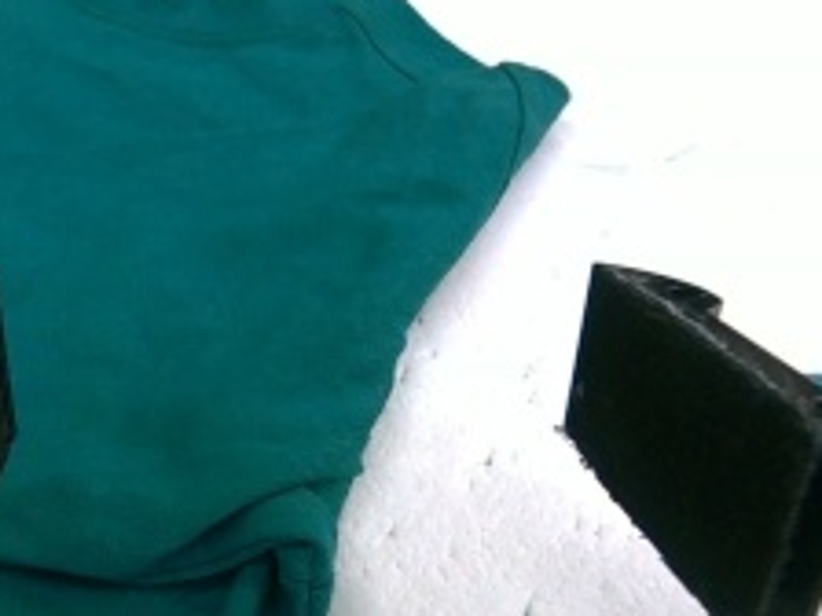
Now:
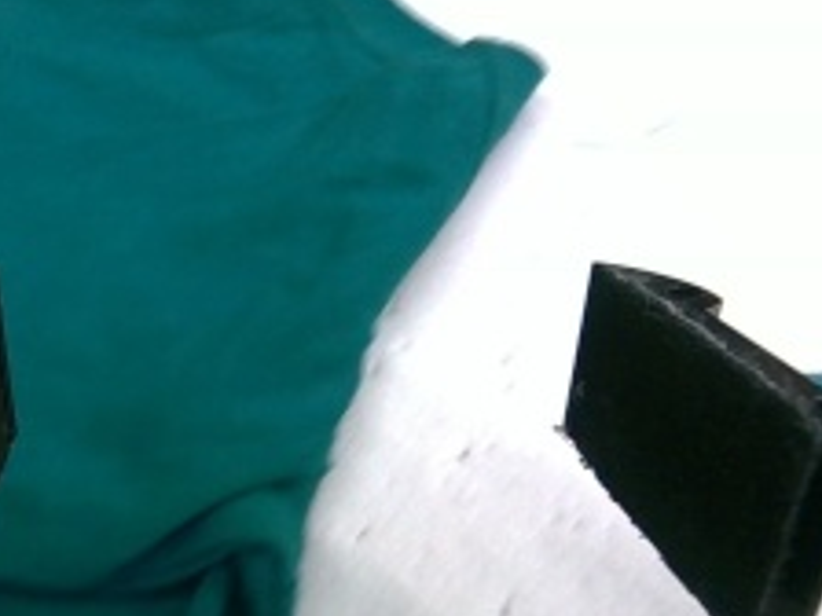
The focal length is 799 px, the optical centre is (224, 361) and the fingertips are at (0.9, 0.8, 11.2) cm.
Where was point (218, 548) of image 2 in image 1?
[258, 542]
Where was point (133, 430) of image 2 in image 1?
[173, 427]
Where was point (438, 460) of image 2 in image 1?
[464, 464]
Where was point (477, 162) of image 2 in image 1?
[505, 181]
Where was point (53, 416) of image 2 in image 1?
[92, 411]
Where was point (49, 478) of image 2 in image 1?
[92, 470]
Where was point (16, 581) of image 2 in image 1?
[58, 570]
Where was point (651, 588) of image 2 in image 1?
[670, 591]
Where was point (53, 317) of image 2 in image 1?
[90, 314]
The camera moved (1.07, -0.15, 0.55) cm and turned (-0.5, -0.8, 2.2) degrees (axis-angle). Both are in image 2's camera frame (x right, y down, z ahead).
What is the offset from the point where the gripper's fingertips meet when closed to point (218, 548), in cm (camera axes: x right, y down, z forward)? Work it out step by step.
Same point in image 1: (258, 542)
Lens distortion: small
Without the rotation = (258, 542) rotated by (0.5, 0.8, -2.2) degrees = (276, 533)
Parallax in x = 276 - 218 = 58 px
Pixels from centre = 276 - 224 = 52 px
Depth = (focal length * move right - pixels from centre * move ahead) / parallax = (799 * 1.07 - 52 * 0.55) / 58 = (854.93 - 28.6) / 58 = 826.33 / 58 = 14.2 cm
Right of the camera = (x - centre x) * depth / focal length = (218 - 224) * 14.2 / 799 = -0.1 cm
Down from the camera = (y - centre y) * depth / focal length = (548 - 361) * 14.2 / 799 = 3.3 cm
From the fingertips = (right, down, depth) - fingertips = (-0.1, 3.3, 14.2) - (0.9, 0.8, 11.2) = (-1.0, 2.5, 3.0) cm
Would closing now pinch that exact spot? no
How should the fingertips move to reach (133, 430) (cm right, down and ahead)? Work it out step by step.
Same point in image 1: (173, 427)
Lens distortion: small
Without the rotation = (173, 427) rotated by (0.5, 0.8, -2.2) degrees = (187, 422)
Parallax in x = 187 - 133 = 54 px
Pixels from centre = 187 - 224 = -37 px
Depth = (focal length * move right - pixels from centre * move ahead) / parallax = (799 * 1.07 - (-37) * 0.55) / 54 = (854.93 - (-20.35)) / 54 = 875.28 / 54 = 16.2 cm
Right of the camera = (x - centre x) * depth / focal length = (133 - 224) * 16.2 / 799 = -1.8 cm
Down from the camera = (y - centre y) * depth / focal length = (430 - 361) * 16.2 / 799 = 1.4 cm
From the fingertips = (right, down, depth) - fingertips = (-1.8, 1.4, 16.2) - (0.9, 0.8, 11.2) = (-2.7, 0.6, 5.0) cm
Would closing now pinch that exact spot? no
